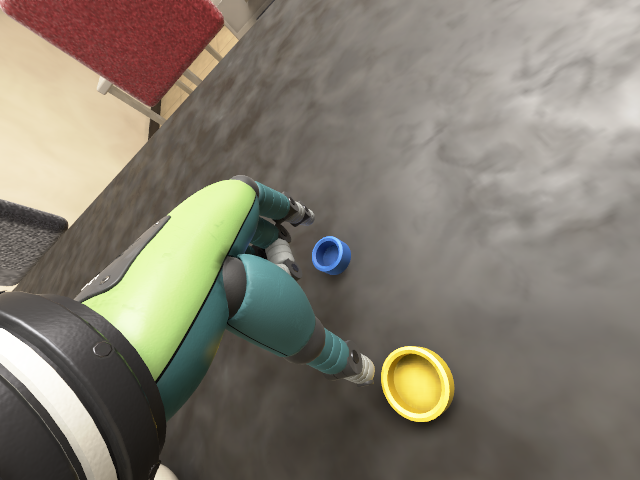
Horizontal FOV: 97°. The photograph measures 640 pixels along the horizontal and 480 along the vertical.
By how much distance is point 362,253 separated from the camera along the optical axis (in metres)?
0.229

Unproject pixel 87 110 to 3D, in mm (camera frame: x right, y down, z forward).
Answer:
(-1951, -1087, 2366)

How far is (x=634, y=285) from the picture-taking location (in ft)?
0.452

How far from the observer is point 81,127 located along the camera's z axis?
2.242 m

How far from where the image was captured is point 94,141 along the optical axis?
2.276 m

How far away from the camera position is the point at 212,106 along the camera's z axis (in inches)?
18.94

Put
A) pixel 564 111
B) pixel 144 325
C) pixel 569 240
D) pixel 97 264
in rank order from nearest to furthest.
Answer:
pixel 144 325, pixel 569 240, pixel 564 111, pixel 97 264

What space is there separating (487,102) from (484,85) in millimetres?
16

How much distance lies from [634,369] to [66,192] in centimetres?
260.3

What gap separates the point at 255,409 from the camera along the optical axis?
24.1 centimetres

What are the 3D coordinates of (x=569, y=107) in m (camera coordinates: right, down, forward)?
(0.157, -0.083, 0.177)

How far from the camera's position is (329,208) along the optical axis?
0.864 feet

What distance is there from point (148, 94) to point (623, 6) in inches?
50.66

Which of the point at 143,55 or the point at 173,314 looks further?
the point at 143,55

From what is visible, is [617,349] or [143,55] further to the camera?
[143,55]

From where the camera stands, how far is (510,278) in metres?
0.167

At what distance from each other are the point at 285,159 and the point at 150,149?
42.6 cm

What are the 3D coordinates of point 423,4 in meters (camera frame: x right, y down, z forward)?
(0.101, -0.230, 0.275)

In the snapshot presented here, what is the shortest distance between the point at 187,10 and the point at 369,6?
34.33 inches

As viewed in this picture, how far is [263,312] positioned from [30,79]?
124.40 inches

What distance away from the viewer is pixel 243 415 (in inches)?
9.71

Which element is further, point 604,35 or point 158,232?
point 604,35

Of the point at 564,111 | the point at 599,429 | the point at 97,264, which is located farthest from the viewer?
the point at 97,264
